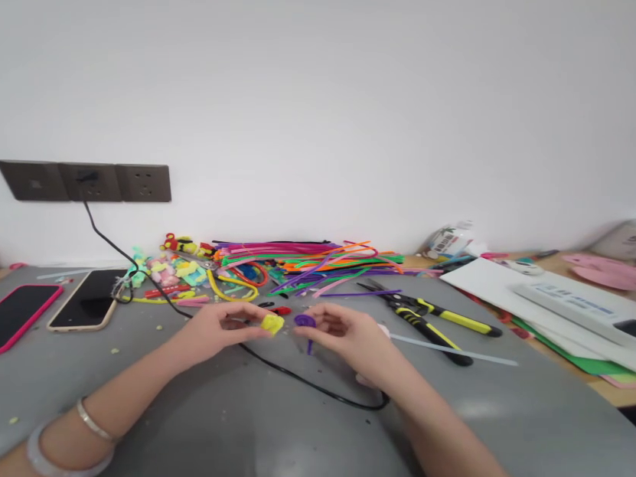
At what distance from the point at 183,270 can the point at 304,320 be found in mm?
239

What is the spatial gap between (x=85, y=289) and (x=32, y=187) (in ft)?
1.262

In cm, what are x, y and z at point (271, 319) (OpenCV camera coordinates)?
(-5.0, 11.9, 26.5)

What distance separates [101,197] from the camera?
0.312 meters

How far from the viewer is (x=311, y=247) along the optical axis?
1.739ft

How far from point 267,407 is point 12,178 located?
1.793 feet

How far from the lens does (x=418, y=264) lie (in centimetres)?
74.2

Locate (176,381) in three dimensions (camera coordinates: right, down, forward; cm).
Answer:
(-16.0, 22.7, 24.2)

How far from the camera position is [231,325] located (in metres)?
0.309

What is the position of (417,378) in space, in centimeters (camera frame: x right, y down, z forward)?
(8.2, 16.9, 26.3)

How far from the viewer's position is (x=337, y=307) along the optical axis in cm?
30.9

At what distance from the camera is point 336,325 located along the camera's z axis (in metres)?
0.328

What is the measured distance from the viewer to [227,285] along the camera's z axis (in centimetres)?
42.0

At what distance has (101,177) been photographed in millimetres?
294

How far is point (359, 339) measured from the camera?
278mm

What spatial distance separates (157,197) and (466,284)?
2.131 feet

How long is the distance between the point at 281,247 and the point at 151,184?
0.940 ft
